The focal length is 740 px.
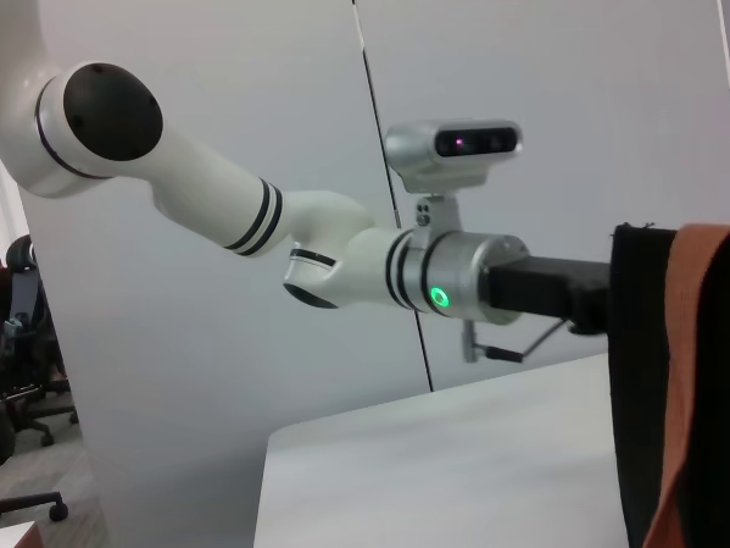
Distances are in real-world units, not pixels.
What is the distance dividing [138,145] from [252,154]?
0.375m

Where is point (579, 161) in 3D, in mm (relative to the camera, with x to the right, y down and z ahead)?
(249, -131, 858)

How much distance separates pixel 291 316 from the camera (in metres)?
0.849

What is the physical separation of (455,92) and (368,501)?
1.523 feet

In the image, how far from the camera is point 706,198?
0.876m

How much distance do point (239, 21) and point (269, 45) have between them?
4.0 centimetres

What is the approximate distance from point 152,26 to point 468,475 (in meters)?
0.562

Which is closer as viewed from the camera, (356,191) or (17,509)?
(356,191)

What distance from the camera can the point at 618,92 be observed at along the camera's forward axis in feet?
2.787

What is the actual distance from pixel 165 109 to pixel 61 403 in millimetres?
3414

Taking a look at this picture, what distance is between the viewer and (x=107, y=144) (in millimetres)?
440

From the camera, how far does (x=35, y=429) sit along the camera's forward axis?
353.1 centimetres

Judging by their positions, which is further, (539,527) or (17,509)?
(17,509)

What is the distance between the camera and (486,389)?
824 mm

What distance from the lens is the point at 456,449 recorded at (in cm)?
67.0

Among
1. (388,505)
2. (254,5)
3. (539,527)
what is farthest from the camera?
(254,5)

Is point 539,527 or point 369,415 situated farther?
point 369,415

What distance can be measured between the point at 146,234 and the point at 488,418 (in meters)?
0.418

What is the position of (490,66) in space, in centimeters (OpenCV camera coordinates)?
(14.2, -23.4, 83.3)

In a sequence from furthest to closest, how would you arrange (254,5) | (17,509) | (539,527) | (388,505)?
(17,509), (254,5), (388,505), (539,527)

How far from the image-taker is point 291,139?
2.708 ft

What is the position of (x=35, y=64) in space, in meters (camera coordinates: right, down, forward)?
(-0.194, -0.124, 0.443)

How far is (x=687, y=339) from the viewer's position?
29.2cm
